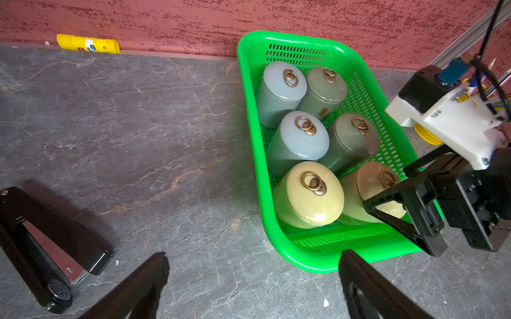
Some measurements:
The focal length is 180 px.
I'm aiming for the cream tea canister at [367, 182]: left or right from here? -> right
In the left-right direction, how far is the black stapler at [49, 248] from the fingers? No need to be exact. Don't use digits. -> left by nine inches
How far forward must the end effector still travel before its fingertips draw even with the cream tea canister at [367, 182]? No need to be exact. Don't use digits. -> six inches
Work out how far the black stapler at [49, 248] is from the camera's viewpoint. No need to be exact. Don't use digits. -> eight inches
